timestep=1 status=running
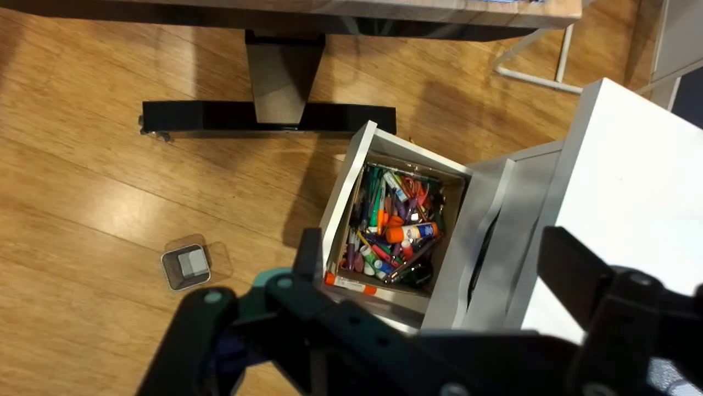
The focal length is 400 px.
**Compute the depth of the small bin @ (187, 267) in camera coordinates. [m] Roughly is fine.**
approximately 1.05 meters

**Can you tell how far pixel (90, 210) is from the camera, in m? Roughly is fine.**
approximately 1.02 meters

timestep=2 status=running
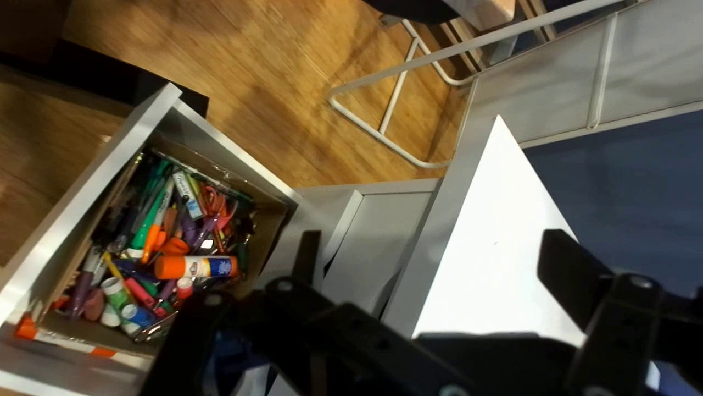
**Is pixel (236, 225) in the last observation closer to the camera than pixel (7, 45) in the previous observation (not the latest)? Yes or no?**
yes

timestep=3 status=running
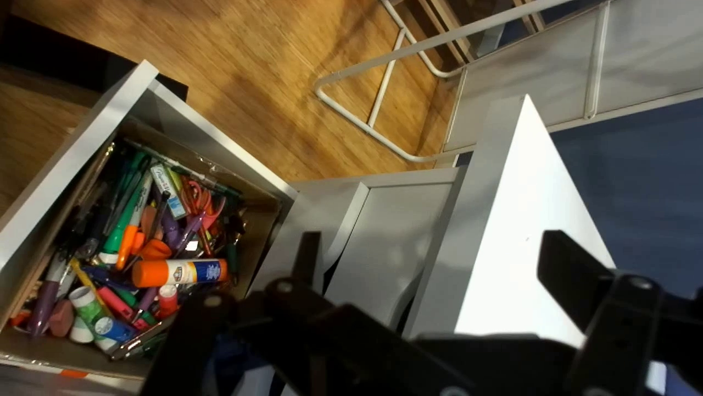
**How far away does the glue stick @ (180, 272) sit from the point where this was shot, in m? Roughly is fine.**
approximately 0.43 meters

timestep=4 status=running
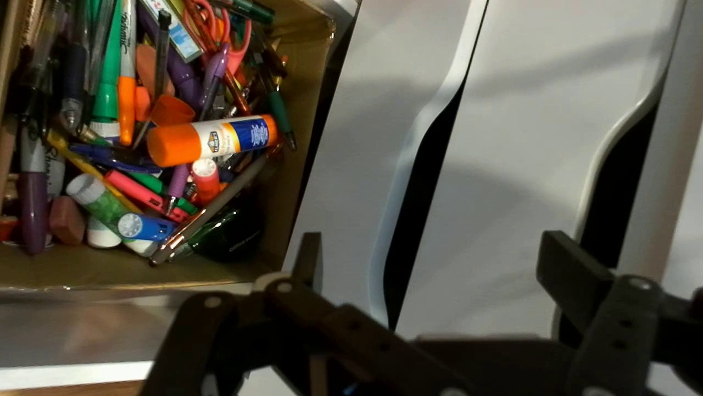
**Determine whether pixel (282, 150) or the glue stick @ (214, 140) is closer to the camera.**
the glue stick @ (214, 140)

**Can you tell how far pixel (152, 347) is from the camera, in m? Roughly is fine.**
approximately 0.29 meters

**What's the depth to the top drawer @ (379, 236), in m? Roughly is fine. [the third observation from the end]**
approximately 0.42 meters

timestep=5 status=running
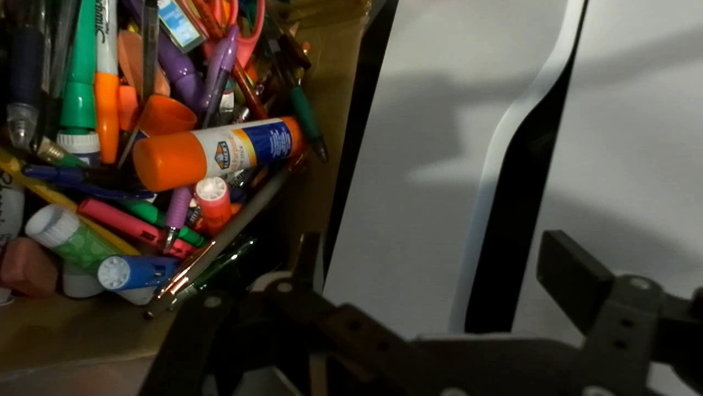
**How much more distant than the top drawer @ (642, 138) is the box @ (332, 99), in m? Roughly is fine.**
approximately 0.12 meters

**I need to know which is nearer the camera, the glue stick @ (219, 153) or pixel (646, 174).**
pixel (646, 174)

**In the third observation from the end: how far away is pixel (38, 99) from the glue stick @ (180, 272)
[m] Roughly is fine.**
approximately 0.52 meters

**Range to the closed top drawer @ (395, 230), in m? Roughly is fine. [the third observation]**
approximately 0.37 meters

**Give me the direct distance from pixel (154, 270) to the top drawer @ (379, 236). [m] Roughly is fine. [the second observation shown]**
approximately 0.28 meters

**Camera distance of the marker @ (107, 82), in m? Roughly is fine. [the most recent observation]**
approximately 0.22 meters

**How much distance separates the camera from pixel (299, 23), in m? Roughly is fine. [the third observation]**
approximately 1.09 meters

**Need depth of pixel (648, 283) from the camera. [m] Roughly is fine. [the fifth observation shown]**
approximately 0.11 meters

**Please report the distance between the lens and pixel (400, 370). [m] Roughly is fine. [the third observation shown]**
approximately 0.08 meters

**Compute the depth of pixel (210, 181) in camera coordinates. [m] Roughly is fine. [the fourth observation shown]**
approximately 0.31 meters

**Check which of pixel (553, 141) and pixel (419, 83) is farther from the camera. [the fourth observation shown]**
pixel (419, 83)

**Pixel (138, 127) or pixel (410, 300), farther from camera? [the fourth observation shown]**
pixel (138, 127)

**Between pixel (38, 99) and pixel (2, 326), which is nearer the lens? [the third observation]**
pixel (2, 326)

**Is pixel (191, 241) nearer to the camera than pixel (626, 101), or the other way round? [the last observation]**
pixel (626, 101)

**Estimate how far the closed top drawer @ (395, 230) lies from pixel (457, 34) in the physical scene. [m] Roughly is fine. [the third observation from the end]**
approximately 0.55 meters

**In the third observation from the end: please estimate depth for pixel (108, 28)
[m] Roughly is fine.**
approximately 0.78 meters

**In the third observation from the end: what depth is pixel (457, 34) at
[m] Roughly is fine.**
approximately 0.77 meters

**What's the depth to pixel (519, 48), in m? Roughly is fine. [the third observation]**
approximately 1.26 meters

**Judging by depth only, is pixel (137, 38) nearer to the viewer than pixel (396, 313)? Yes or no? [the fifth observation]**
no

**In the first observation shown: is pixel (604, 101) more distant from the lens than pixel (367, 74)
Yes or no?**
no

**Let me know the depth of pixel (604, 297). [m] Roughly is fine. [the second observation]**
approximately 0.10 meters

